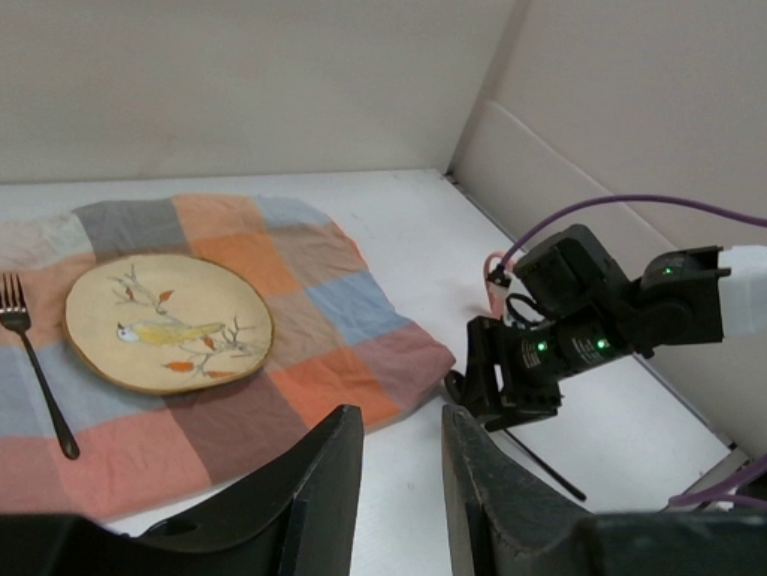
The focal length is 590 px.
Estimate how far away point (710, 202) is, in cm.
81.0
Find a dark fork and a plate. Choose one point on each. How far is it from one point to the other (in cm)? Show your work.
Dark fork: pixel (9, 298), depth ≈ 53.7 cm
Plate: pixel (159, 322), depth ≈ 58.8 cm
Difference in the image plane ≈ 11.9 cm
Depth difference = 58.8 - 53.7 = 5.1 cm
Total distance = √(difference in the image plane² + depth difference²) = √(11.9² + 5.1²) = 12.9 cm
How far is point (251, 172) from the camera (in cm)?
86.0
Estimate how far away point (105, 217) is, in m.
0.627
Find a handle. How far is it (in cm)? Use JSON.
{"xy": [69, 448], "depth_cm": 46.5}
